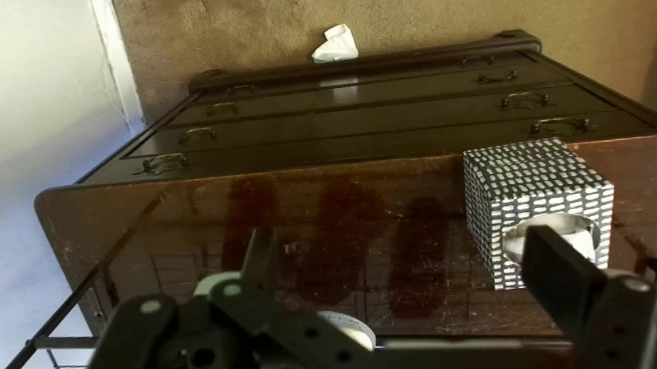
- What's the straight distance from the dresser at pixel (336,221) over to the patterned tissue box at pixel (538,190)? No need to be exact.
- 26 cm
- Tell me the distance from the viewpoint to the patterned tissue box at pixel (538,190). No need to be exact.
- 45 cm
- what is distance of the dresser at pixel (336,221) to the camera
No need to be exact.
- 62 cm
- How far back from the lens is the rack at pixel (61,312)? No need to be exact.
- 61 cm
- Tell me the distance from the viewpoint to the spot at (573,280). No need to be exact.
- 13 cm
- Who is nearer to the camera, the spot at (310,264) or the spot at (36,5)?
- The spot at (310,264)
